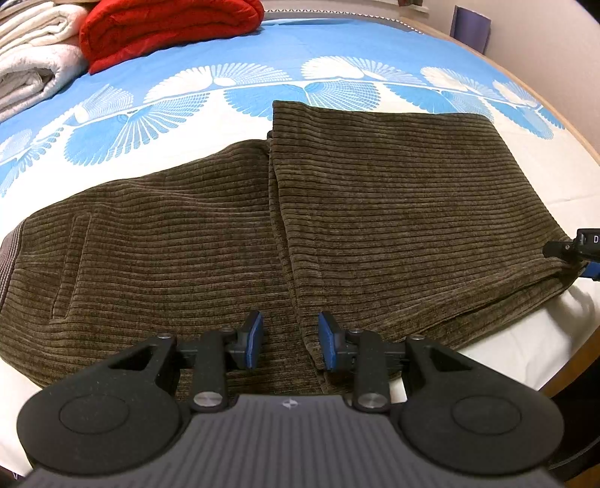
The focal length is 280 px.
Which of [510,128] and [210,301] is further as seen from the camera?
[510,128]

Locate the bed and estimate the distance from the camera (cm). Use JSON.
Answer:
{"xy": [375, 71], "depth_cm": 45.9}

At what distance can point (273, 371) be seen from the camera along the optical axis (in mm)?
143

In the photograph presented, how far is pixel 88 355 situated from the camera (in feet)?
0.449

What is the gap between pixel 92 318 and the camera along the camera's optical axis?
5.91 inches

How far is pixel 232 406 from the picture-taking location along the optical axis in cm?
6.0

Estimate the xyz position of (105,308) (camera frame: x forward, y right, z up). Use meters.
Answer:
(0.157, -0.127, -0.041)

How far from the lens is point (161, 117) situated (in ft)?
1.122

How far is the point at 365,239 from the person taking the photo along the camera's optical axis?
193mm

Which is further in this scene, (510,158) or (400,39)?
(400,39)

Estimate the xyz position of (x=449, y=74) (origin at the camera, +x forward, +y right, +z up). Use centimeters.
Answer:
(51.3, 39.9, 43.7)

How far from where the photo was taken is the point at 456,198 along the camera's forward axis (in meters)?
0.220

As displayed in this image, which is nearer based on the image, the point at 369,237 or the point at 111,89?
the point at 369,237

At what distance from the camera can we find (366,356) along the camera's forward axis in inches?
3.22

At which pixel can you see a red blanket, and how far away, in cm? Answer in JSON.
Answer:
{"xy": [168, 26], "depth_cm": 53.0}

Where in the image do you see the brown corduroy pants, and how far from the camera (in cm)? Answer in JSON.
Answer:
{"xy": [232, 232], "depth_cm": 20.2}

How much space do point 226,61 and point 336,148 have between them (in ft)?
1.447

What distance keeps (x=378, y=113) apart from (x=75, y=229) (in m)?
0.301

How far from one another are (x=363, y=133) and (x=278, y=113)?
77 millimetres

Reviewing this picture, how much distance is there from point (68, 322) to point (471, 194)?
35.4cm
